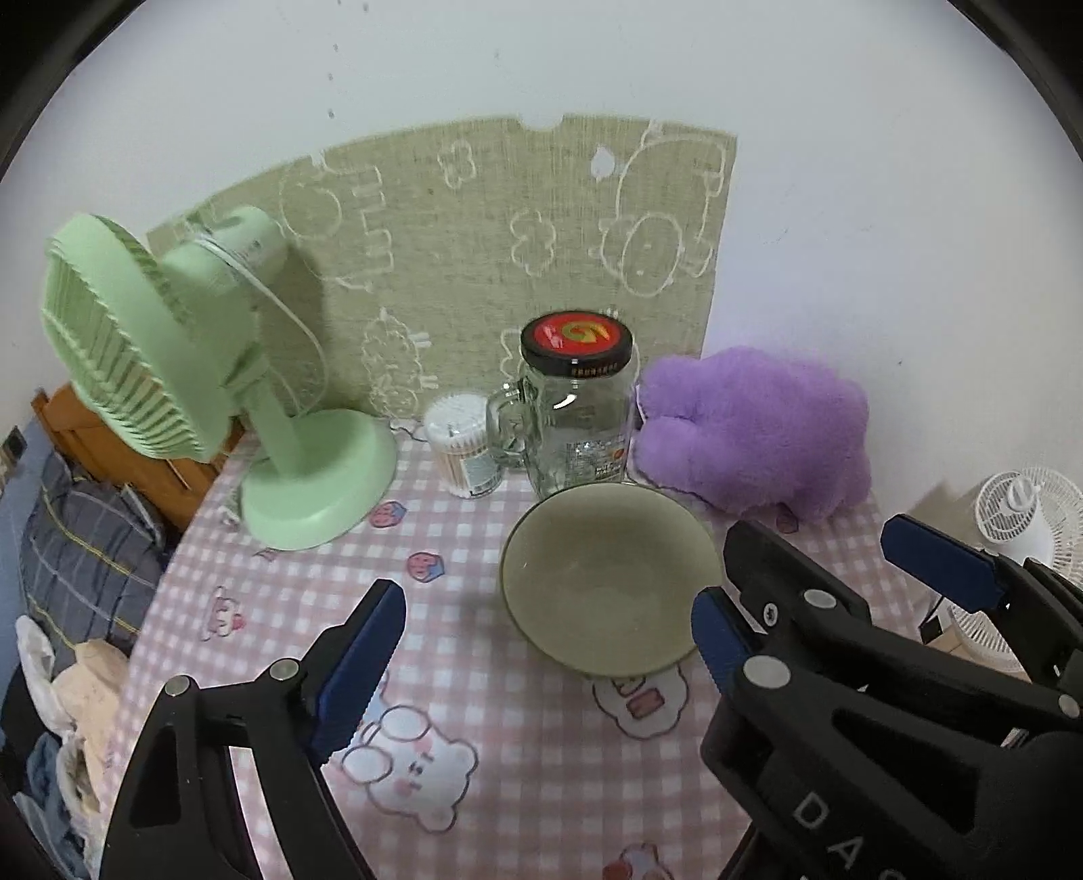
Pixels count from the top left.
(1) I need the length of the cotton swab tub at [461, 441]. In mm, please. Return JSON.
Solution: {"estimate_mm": 86}
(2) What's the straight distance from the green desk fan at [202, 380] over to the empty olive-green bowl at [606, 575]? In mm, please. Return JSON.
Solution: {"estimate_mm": 271}
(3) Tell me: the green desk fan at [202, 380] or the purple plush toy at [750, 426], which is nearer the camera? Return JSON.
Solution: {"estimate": "green desk fan"}
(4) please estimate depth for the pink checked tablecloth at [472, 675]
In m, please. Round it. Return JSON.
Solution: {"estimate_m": 0.25}
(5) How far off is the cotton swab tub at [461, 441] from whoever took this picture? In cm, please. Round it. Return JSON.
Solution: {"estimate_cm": 30}
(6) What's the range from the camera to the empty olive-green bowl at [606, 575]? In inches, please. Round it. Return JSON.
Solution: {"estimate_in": 10}
